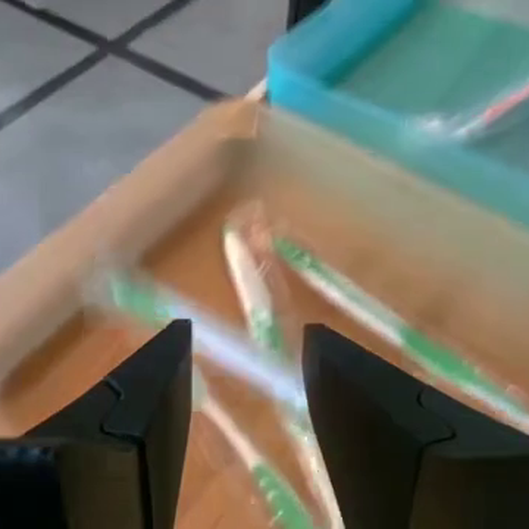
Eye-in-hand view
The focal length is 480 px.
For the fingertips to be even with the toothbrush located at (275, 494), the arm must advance 46 mm.
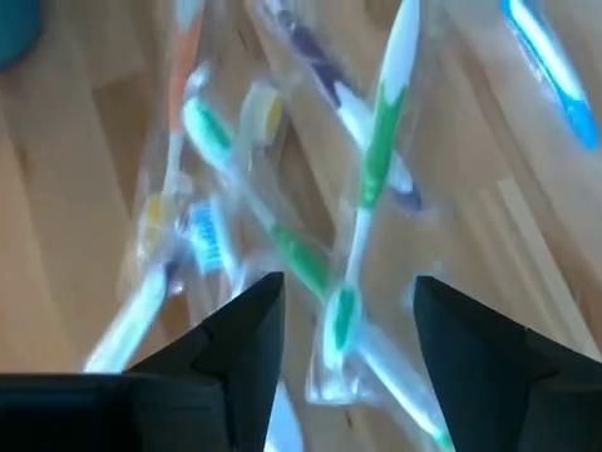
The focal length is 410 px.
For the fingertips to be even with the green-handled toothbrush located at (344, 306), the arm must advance 42 mm.
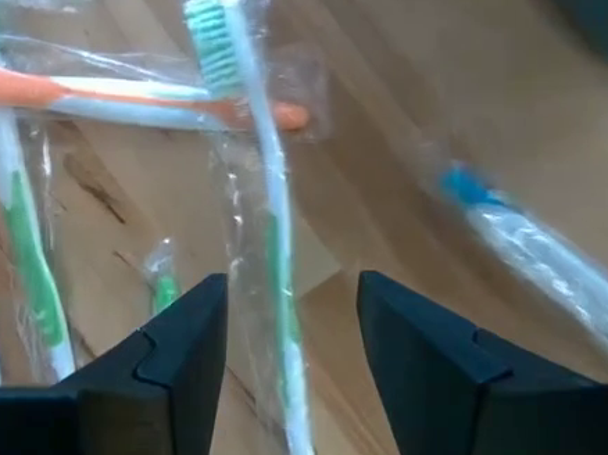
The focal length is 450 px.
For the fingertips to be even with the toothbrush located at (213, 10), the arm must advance 38 mm.
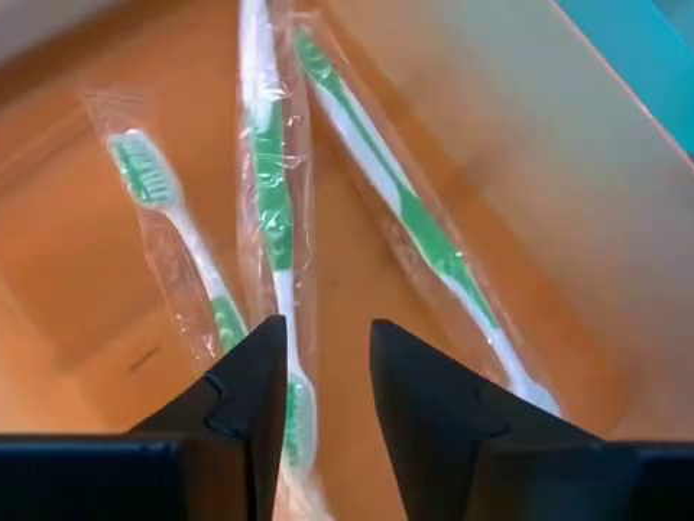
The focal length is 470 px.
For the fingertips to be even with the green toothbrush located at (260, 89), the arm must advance 84 mm.
